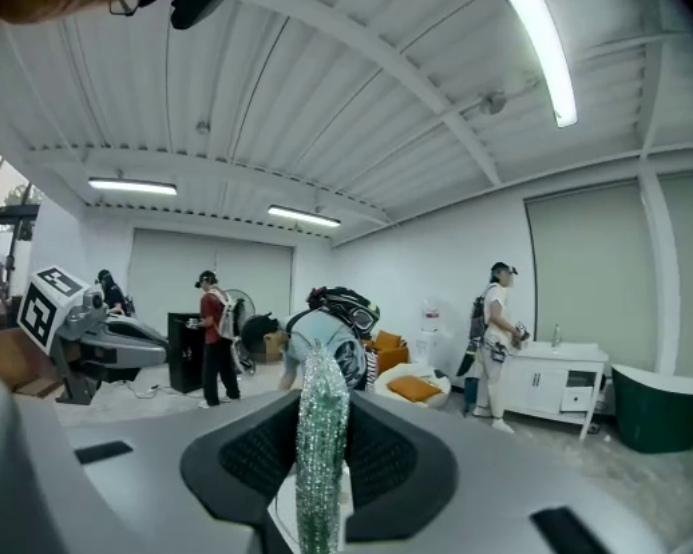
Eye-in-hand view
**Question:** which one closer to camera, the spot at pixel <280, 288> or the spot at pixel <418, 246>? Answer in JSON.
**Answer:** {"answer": "spot at pixel <418, 246>"}

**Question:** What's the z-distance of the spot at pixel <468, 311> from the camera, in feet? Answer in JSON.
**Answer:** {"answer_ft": 8.4}

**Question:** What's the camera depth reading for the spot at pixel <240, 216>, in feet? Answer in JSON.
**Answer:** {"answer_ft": 12.2}

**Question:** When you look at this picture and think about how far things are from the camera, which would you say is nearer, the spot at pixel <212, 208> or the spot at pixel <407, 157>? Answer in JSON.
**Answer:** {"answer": "spot at pixel <407, 157>"}

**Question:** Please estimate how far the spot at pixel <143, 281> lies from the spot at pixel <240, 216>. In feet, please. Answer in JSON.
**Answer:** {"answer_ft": 7.9}

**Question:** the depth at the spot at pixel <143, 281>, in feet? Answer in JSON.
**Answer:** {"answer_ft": 9.4}

